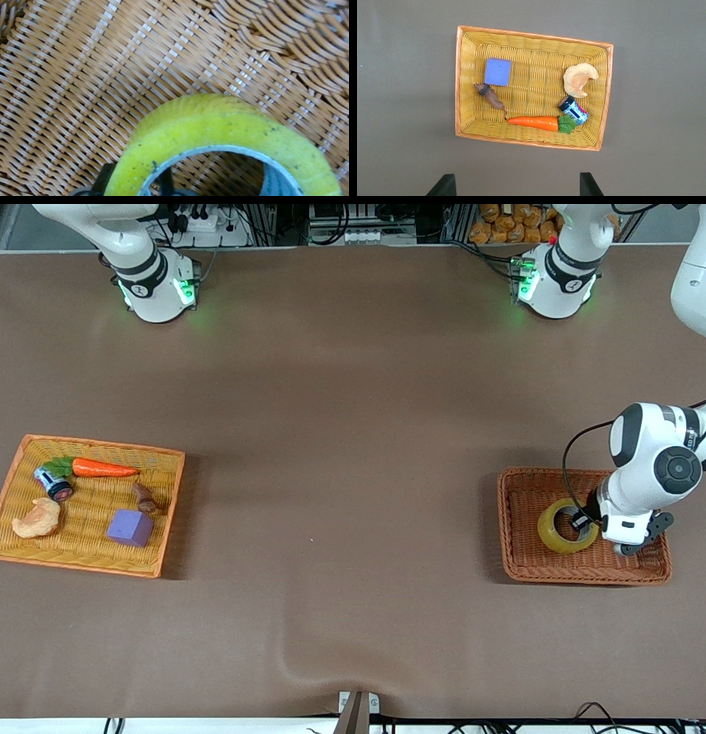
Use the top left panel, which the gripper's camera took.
### How do I get my jaws over to the brown basket near (x=105, y=35)? Need all three directions.
It's 0.019 m left, 0.100 m up and 0.002 m back.

### State the lateral offset of the tape near (x=200, y=123) with respect to the gripper tips.
Just about 0.031 m right.

### Am I supposed to move up or down in my camera frame to point at the tape near (x=200, y=123)?
Looks like up.

